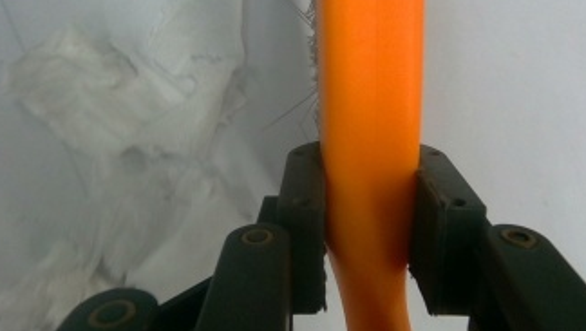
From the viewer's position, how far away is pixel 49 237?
0.15 meters

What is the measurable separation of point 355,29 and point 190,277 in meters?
0.12

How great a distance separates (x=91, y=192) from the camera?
0.516 feet

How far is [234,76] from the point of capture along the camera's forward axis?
0.16 metres

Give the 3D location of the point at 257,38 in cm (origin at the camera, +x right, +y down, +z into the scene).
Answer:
(-1.4, -5.3, 16.6)

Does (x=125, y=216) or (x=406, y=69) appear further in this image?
(x=125, y=216)

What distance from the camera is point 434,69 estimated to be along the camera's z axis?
0.602 feet

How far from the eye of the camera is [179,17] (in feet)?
0.53

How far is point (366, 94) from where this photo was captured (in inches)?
3.24

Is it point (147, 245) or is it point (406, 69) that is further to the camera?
point (147, 245)

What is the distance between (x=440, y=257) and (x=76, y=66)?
0.477 ft

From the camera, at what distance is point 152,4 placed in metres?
0.16

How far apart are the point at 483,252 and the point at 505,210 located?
5.72 inches

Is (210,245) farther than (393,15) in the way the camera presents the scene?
Yes

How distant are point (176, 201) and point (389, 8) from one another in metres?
0.12

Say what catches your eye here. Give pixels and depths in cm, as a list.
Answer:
- small hand brush [371, 73]: 8.1 cm

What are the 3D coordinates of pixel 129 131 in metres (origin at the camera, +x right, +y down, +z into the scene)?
(-0.061, -0.013, 0.154)

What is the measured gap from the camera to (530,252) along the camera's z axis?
0.210ft
